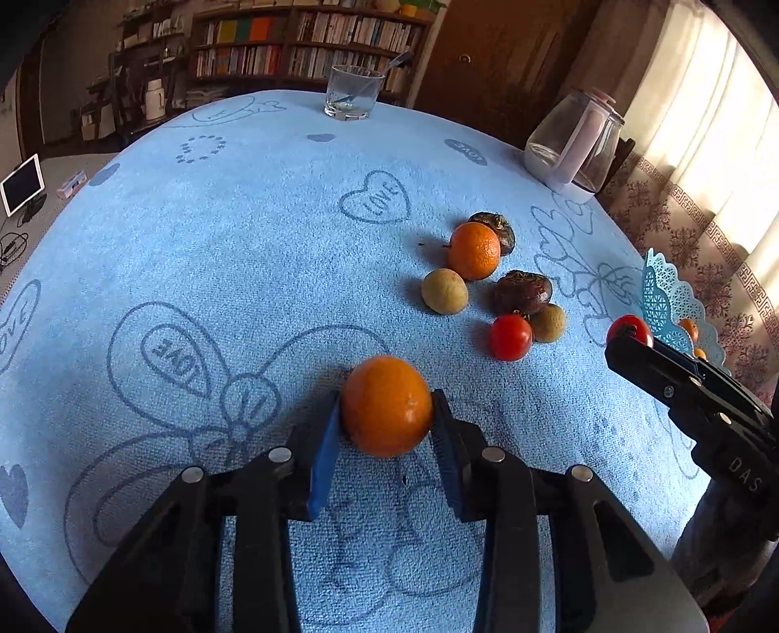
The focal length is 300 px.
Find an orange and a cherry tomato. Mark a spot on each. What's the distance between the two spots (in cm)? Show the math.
Orange: pixel (385, 396), depth ≈ 10.3 cm
Cherry tomato: pixel (626, 326), depth ≈ 11.1 cm
Offset in the image plane ≈ 11.9 cm
Depth offset = 11.1 - 10.3 = 0.8 cm
Straight-line distance = √(offset in the image plane² + depth offset²) = √(11.9² + 0.8²) = 11.9 cm
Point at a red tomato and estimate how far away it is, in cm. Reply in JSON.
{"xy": [510, 332], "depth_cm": 15.7}
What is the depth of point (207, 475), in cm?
6.4
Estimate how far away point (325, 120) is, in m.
0.322
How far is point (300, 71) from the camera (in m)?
1.337
